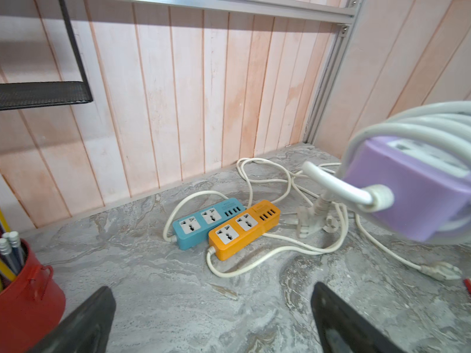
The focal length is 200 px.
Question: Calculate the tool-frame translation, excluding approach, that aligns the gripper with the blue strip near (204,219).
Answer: left: 0.018 metres / down: 0.162 metres

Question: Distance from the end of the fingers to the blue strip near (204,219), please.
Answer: 0.312 metres

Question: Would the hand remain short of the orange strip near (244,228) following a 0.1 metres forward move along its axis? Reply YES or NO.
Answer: YES

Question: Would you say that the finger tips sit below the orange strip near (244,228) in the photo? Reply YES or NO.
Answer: YES

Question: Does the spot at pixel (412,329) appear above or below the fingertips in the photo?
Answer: below

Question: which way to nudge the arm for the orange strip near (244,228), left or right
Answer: right

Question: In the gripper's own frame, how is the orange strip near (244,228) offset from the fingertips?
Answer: right: 0.060 metres / down: 0.163 metres / forward: 0.241 metres

